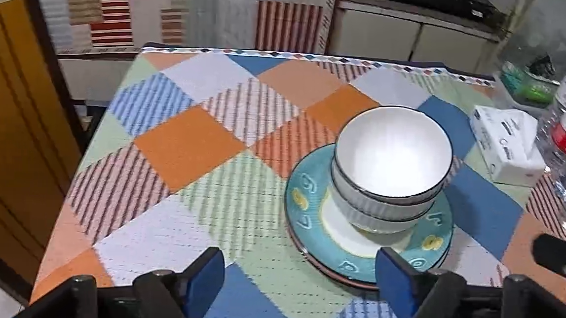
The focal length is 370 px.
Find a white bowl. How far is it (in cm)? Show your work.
Position in the image: (394, 154)
Endpoints: (336, 142), (450, 165)
Span in pixels = √((450 − 336)² + (165 − 142)²) = 116 px
Real span ≈ 11.3 cm
Distance from the camera = focal length × real span ÷ span in pixels = 370 × 11.3 ÷ 116 = 36.0 cm
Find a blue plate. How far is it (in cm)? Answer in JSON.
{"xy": [322, 234], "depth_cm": 39.9}
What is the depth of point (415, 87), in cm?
66.7
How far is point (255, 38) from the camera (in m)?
1.393
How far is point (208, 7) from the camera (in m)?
1.285
